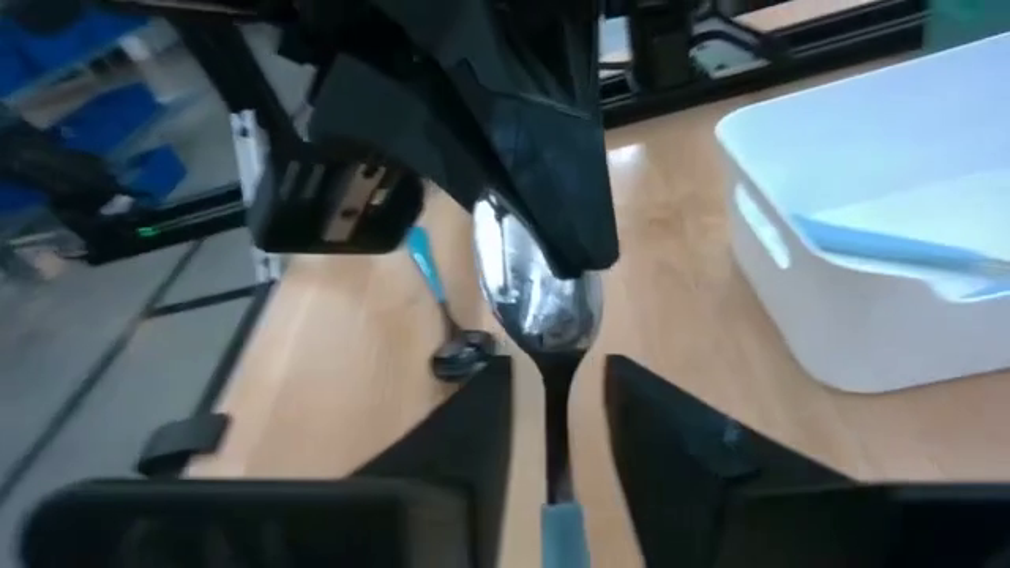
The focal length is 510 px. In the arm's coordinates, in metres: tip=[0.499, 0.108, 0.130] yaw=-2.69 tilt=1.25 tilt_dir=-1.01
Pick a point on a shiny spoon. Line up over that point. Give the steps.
Shiny spoon: pixel (540, 300)
Going straight down, the gripper lands at: (557, 372)
Gap right in the picture: about 0.002 m
Gap up in the picture: about 0.004 m
Picture right, in the arm's axes = (cos(yaw), sin(yaw)) = (cos(-2.69), sin(-2.69)) = (-0.900, -0.436)
Picture up, in the arm's axes = (-sin(yaw), cos(yaw)) = (0.436, -0.900)
Move = gap right * picture right + gap up * picture up = 0.002 * (-0.900, -0.436) + 0.004 * (0.436, -0.900) = (0.000, -0.004) m
Target = tip + move = (0.499, 0.108) + (0.000, -0.004) = (0.499, 0.104) m
Length of the move = sqrt(0.000^2 + (-0.004)^2) = 0.004 m
Lined up to begin with (within 0.02 m)? 0.004 < 0.02, so yes
